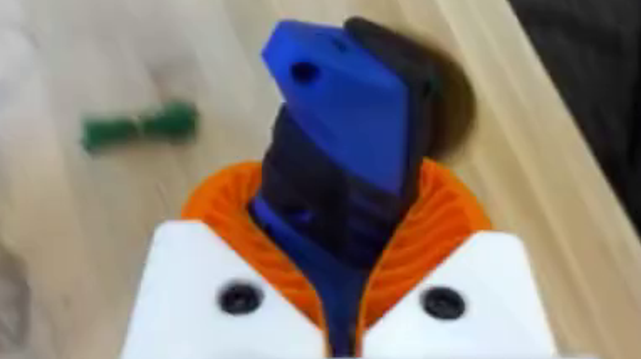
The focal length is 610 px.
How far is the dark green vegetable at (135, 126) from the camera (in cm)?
51.6
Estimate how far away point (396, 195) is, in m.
0.16
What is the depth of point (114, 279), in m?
0.51
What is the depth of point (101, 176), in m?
0.53
